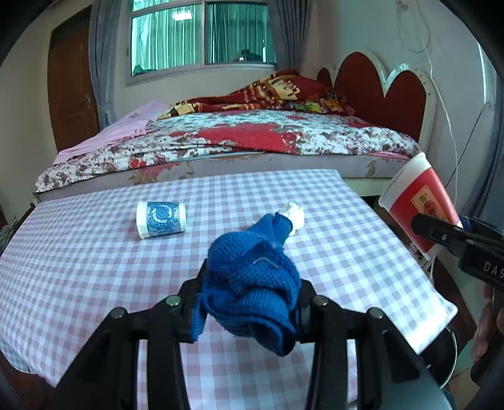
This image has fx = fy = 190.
Prompt: Hey, how wide's the blue-and-white paper cup in centimetres?
Response: about 5.9 centimeters

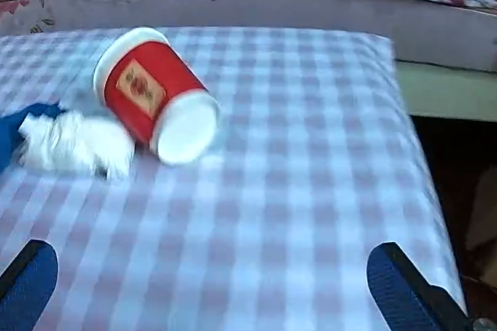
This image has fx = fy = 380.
Prompt: Hey, how wide's the toppled red paper cup in centimetres?
Response: about 5.9 centimeters

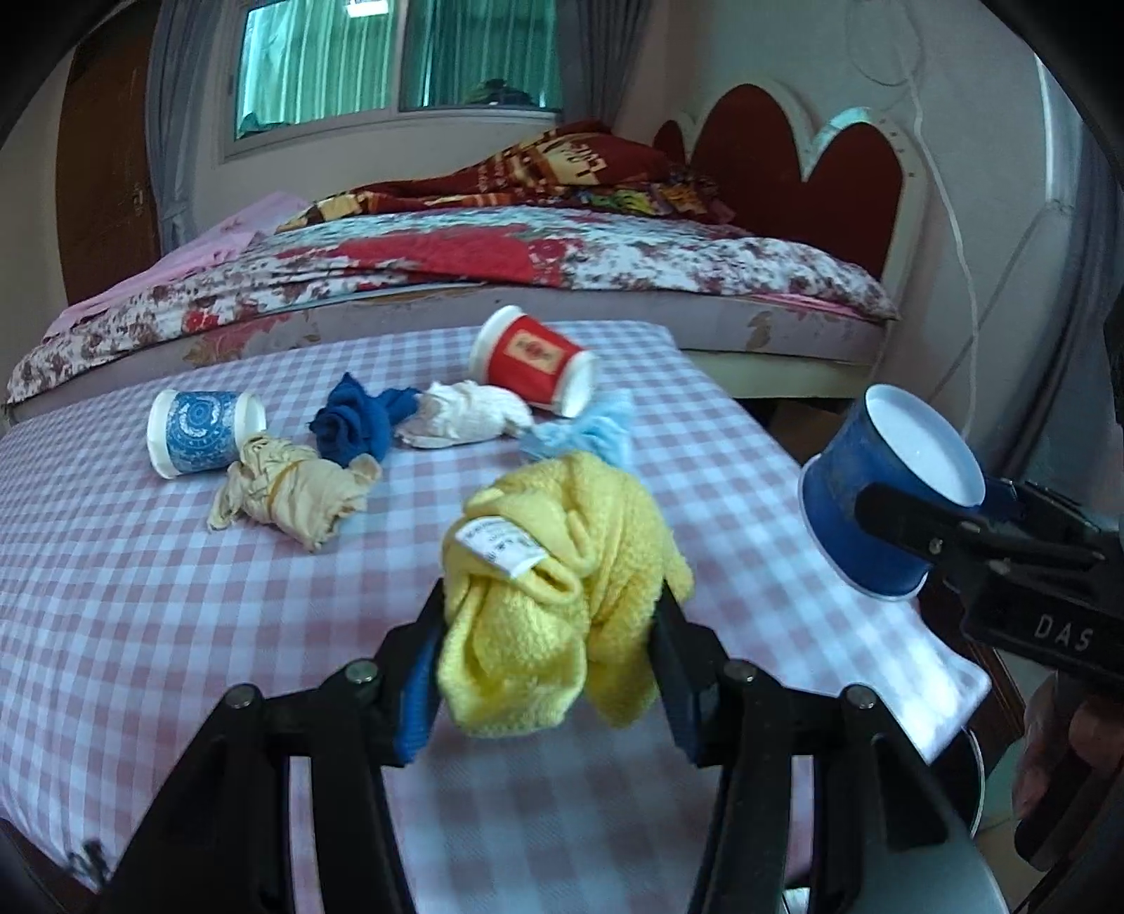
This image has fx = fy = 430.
Prompt: Hey, how wide's the white cloth seen at (x=468, y=415) in centimetres?
Response: about 4.2 centimeters

